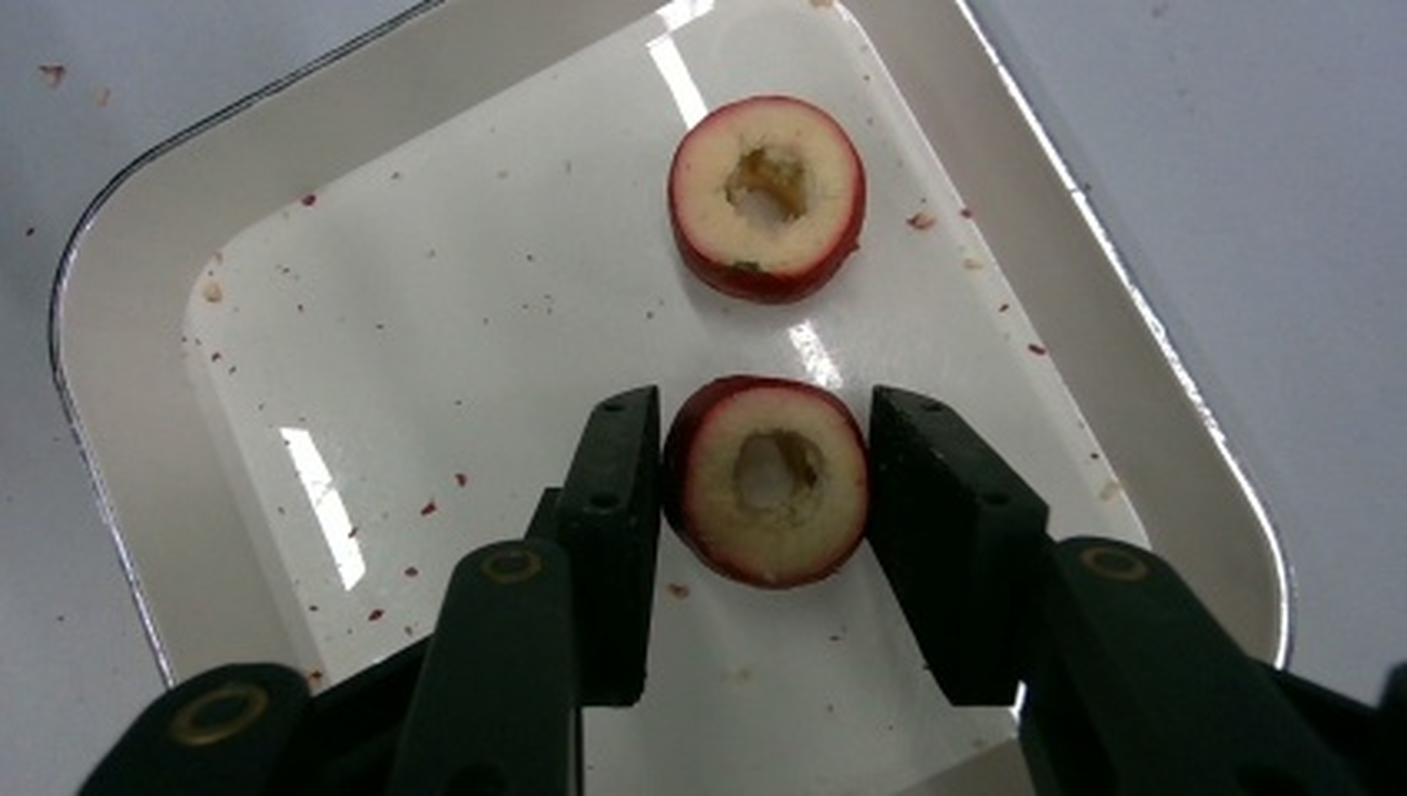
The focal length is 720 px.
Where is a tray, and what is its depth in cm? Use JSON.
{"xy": [373, 280], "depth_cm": 12.6}
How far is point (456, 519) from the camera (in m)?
0.120
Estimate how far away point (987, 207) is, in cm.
11.4
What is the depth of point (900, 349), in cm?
11.7
